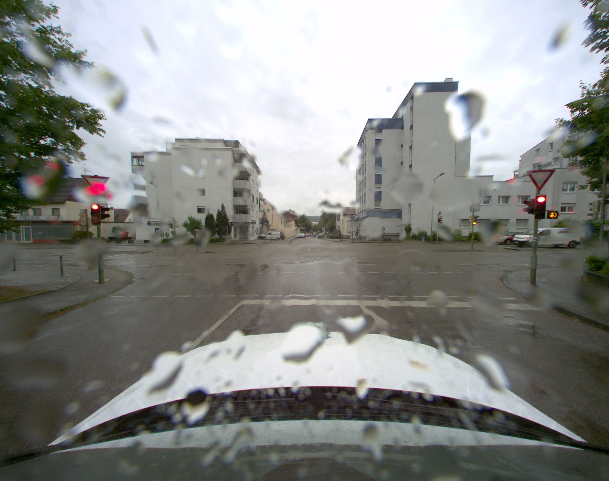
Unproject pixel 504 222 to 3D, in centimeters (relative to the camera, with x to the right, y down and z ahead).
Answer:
(2870, -258, 3367)

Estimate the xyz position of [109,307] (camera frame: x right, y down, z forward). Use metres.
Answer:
(-4.92, 1.66, 6.09)

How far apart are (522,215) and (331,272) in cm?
3699

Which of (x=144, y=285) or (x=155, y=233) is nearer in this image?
(x=144, y=285)

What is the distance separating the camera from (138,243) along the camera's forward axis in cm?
3335

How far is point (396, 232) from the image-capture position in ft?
129

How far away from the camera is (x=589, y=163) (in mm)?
11534

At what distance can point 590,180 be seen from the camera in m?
11.5

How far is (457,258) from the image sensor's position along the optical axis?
16609 millimetres

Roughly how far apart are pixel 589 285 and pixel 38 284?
19.6m

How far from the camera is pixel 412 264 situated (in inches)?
561

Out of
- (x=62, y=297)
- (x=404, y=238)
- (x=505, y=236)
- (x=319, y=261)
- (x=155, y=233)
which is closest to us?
(x=62, y=297)

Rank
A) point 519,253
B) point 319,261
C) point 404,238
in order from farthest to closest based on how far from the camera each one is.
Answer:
point 404,238, point 519,253, point 319,261

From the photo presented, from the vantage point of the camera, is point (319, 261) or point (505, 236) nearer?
point (319, 261)

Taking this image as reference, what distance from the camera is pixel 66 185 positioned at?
8.90m

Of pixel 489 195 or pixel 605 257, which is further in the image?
pixel 489 195

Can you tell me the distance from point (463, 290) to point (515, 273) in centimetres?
504

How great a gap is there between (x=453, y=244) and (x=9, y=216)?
1298 inches

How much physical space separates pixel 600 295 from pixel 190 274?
14.9 meters

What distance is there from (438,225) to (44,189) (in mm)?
34576

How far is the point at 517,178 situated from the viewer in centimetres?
3758

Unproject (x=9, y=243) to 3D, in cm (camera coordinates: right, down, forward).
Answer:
(-4284, 41, 3544)

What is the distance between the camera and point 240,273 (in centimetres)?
1170
